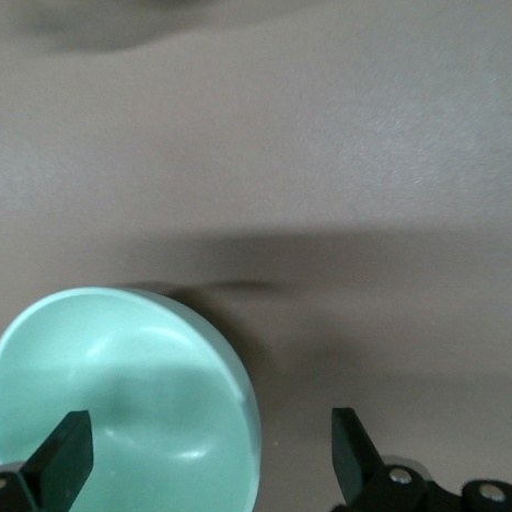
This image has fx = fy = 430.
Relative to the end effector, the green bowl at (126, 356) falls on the left.
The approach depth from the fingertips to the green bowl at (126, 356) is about 6.7 centimeters.
